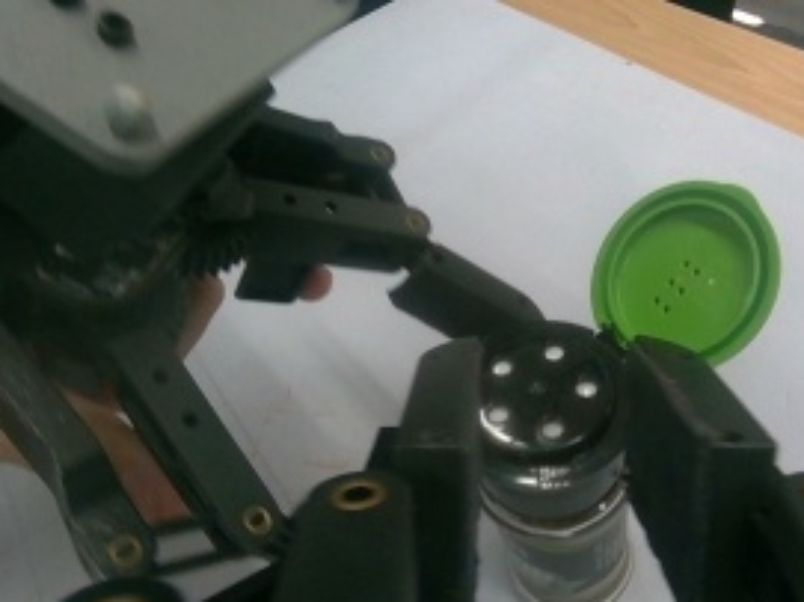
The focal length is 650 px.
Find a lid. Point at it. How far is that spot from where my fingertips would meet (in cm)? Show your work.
Where the fingertips would meet: at (548, 393), depth ≈ 11.2 cm
Lid: at (683, 286), depth ≈ 13.4 cm
Ahead = object depth - fingertip depth = 13.4 - 11.2 = 2.2 cm
Right of the fingertips ≈ 3.0 cm
Down from the fingertips ≈ -2.1 cm
Total distance = √(ahead² + right² + down²) = √(2.2² + 3.0² + (-2.1)²) = 4.3 cm
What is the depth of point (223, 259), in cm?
15.0
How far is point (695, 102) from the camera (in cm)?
35.0
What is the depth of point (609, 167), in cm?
33.1
